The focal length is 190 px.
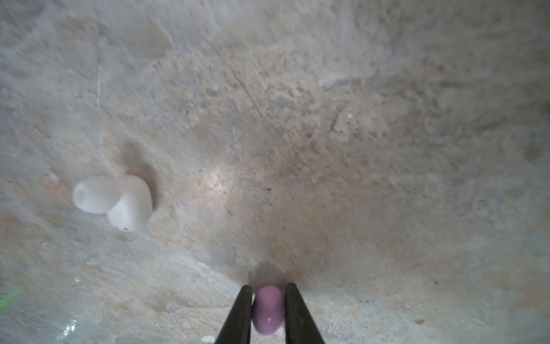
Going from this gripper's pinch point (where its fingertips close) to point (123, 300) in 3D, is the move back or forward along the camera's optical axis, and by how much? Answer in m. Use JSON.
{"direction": "forward", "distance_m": 0.019}

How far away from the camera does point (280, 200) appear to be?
0.079 meters

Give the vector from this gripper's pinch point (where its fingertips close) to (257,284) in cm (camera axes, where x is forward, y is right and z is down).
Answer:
(0.4, -0.3, -0.4)

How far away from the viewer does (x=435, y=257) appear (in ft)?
0.270

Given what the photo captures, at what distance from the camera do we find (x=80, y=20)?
6.2 cm

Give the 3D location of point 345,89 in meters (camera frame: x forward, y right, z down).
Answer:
(0.062, 0.026, -0.029)

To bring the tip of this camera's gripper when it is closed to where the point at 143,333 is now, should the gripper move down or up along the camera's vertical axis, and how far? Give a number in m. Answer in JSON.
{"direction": "down", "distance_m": 0.038}

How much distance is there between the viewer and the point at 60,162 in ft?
0.270

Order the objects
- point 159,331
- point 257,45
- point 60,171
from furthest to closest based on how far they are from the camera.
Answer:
1. point 159,331
2. point 60,171
3. point 257,45

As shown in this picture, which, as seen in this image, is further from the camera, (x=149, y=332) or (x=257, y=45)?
(x=149, y=332)

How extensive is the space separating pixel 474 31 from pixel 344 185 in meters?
0.053

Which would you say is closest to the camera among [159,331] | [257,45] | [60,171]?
[257,45]

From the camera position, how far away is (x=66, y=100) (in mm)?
72

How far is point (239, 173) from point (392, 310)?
0.099 meters

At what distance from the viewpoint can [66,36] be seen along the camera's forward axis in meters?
0.064

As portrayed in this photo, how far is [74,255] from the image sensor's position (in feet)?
0.339

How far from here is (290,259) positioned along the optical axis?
90 millimetres

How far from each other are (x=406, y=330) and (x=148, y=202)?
0.140 metres

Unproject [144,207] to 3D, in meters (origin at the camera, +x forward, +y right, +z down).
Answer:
(0.079, -0.049, 0.008)

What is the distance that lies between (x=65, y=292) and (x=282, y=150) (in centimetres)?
15.3

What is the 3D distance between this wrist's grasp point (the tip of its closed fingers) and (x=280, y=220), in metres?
0.039

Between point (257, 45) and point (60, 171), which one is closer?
point (257, 45)

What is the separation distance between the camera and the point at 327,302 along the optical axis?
9.8 centimetres

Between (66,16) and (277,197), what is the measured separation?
0.090m

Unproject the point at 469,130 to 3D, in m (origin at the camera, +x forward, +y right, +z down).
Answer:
(0.063, 0.067, -0.017)

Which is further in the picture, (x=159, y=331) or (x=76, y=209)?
(x=159, y=331)

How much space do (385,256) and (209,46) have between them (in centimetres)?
10.3
